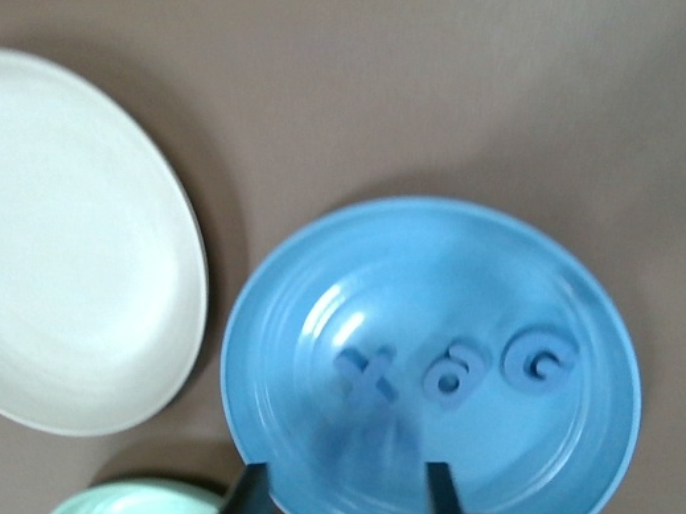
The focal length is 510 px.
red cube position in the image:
No red cube in this image.
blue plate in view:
Yes.
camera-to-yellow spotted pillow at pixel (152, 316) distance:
Not visible.
